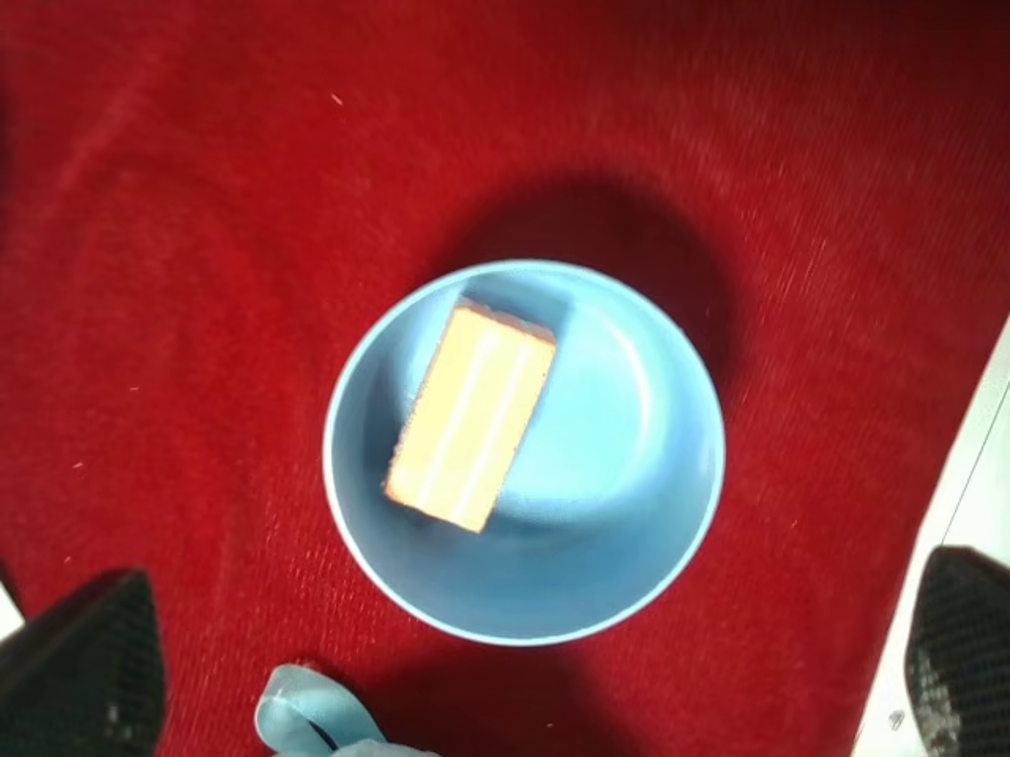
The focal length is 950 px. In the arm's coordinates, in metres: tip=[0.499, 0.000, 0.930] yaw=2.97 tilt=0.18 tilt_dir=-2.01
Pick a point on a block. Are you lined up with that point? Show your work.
Block: at (485, 379)
Spot straight below the gripper: (495, 353)
Error right in the picture ≈ -0.003 m
Error up in the picture ≈ -0.008 m
Picture right, in the arm's axes = (cos(yaw), sin(yaw)) = (cos(2.97), sin(2.97)) = (-0.985, 0.171)
Picture up, in the arm's axes = (-sin(yaw), cos(yaw)) = (-0.171, -0.985)
Move = error right × picture right + error up × picture up = -0.003 × (-0.985, 0.171) + (-0.008) × (-0.171, -0.985) = (0.004, 0.007) m
New position = tip + move = (0.499, 0.000) + (0.004, 0.007) = (0.503, 0.007) m
Length of the move = √(0.004² + 0.007²) = 0.008 m
Lined up (within 0.02 m)? 0.008 < 0.02, so yes
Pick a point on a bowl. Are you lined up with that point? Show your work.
Bowl: at (605, 511)
Spot straight below the gripper: (495, 353)
Error right in the picture ≈ 0.038 m
Error up in the picture ≈ -0.061 m
Picture right, in the arm's axes = (cos(yaw), sin(yaw)) = (cos(2.97), sin(2.97)) = (-0.985, 0.171)
Picture up, in the arm's axes = (-sin(yaw), cos(yaw)) = (-0.171, -0.985)
Move = error right × picture right + error up × picture up = 0.038 × (-0.985, 0.171) + (-0.061) × (-0.171, -0.985) = (-0.027, 0.067) m
New position = tip + move = (0.499, 0.000) + (-0.027, 0.067) = (0.472, 0.067) m
Length of the move = √((-0.027)² + 0.067²) = 0.072 m
Lined up (within 0.02 m)? 0.072 ≥ 0.02, so no
